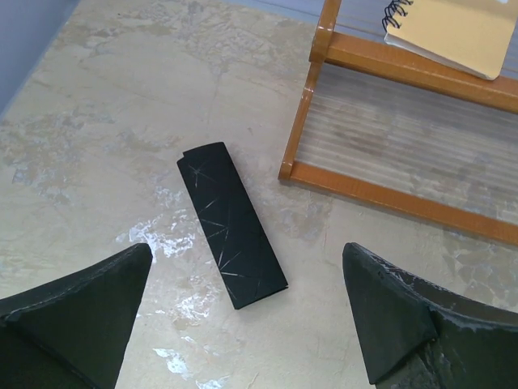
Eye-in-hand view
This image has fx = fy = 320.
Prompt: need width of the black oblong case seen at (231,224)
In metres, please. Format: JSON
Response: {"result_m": 0.051}

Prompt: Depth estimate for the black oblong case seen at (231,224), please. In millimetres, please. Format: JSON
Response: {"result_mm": 296}

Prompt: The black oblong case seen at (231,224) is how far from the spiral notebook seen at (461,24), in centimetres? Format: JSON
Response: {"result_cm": 23.8}

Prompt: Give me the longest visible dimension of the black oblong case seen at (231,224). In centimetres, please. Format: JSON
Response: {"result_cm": 16.1}

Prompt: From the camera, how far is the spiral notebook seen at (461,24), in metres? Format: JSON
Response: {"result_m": 0.219}

